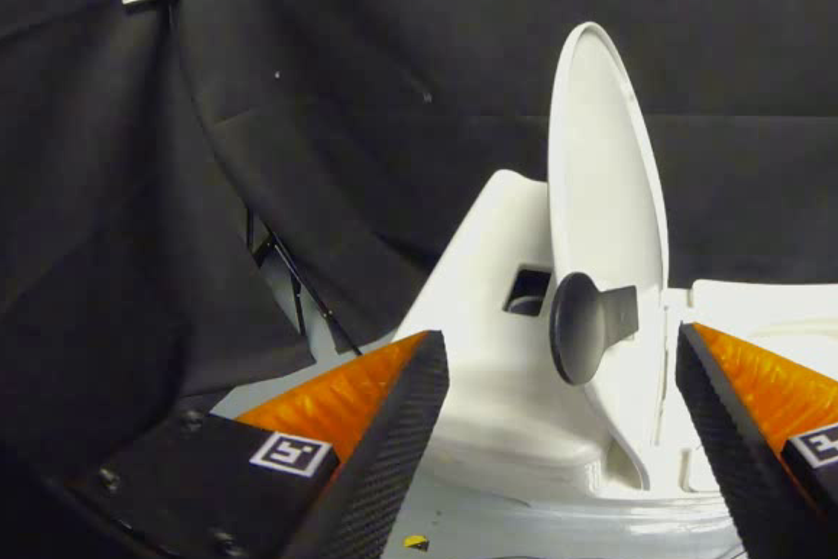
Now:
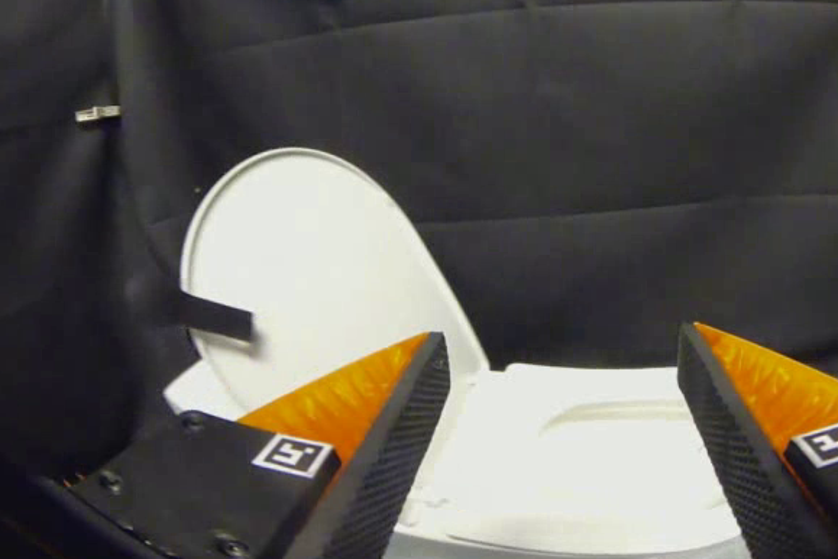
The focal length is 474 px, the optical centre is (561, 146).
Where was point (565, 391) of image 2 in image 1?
[760, 305]
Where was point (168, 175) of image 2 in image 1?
[242, 60]
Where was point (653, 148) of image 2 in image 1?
[836, 62]
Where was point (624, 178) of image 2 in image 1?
[805, 88]
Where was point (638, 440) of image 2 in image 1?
[810, 353]
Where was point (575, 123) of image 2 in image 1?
[773, 26]
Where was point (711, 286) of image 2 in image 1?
out of view
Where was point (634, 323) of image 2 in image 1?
[770, 231]
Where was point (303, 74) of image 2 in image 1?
out of view
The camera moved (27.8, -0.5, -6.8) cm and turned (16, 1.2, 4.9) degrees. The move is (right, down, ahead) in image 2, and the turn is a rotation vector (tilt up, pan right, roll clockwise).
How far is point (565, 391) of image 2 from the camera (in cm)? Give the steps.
Same point in image 1: (760, 305)
Lens distortion: too large to triangulate
Depth ~ 55.5 cm
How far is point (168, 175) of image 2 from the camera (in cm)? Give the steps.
Same point in image 1: (242, 60)
Lens distortion: too large to triangulate
Depth ~ 79.4 cm
